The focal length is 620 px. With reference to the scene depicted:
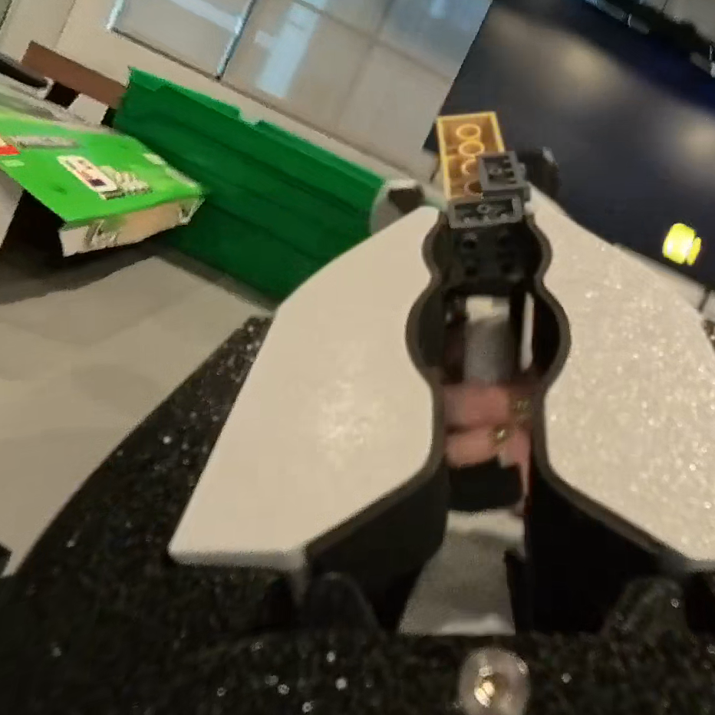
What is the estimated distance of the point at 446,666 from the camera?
2.18 inches

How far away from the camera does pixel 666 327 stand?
0.283 feet

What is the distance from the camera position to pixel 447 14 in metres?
3.783

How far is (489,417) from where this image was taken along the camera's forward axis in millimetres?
255

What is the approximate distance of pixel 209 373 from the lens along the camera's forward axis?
0.092m

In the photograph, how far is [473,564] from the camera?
313 mm

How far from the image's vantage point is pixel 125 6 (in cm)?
399.1

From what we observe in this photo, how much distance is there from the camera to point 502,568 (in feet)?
1.040

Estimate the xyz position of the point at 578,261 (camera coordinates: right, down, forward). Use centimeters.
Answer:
(3.9, -1.7, 10.1)

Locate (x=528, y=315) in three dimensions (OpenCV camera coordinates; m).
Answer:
(0.074, -0.018, 0.254)

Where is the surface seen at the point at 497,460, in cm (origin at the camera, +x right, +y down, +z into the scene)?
(6.2, 4.2, 26.2)

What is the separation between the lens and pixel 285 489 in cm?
7.6
